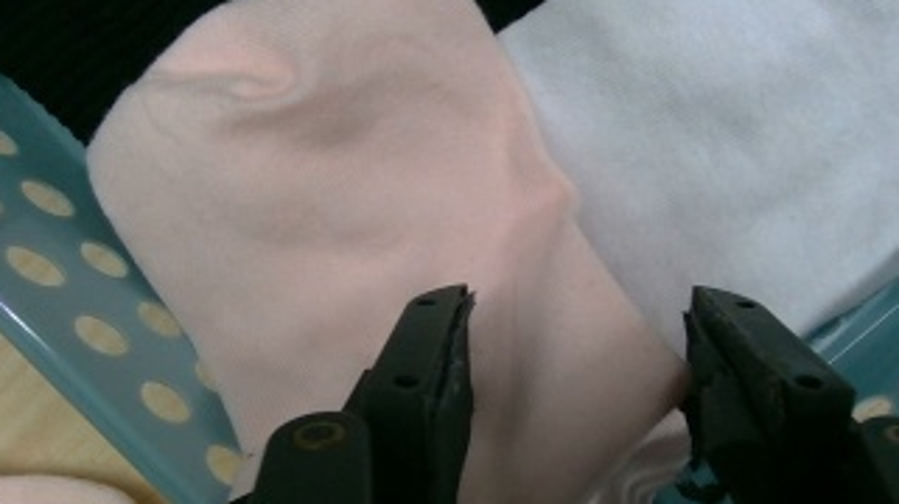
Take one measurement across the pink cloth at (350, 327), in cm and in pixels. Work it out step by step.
Physical size ≈ 7.4 cm
Endpoints: (225, 400), (572, 200)
Apparent size = √((572 - 225)² + (400 - 200)²) = 401 px
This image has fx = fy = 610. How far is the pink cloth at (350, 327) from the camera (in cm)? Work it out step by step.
Distance = focal length × physical size / apparent size = 610 × 7.4 / 401 = 11.3 cm
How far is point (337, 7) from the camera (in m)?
0.11
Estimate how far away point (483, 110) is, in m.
0.12
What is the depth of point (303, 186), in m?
0.11
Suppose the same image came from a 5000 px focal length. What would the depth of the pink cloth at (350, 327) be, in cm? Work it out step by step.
Distance = focal length × physical size / apparent size = 5000 × 7.4 / 401 = 92.3 cm
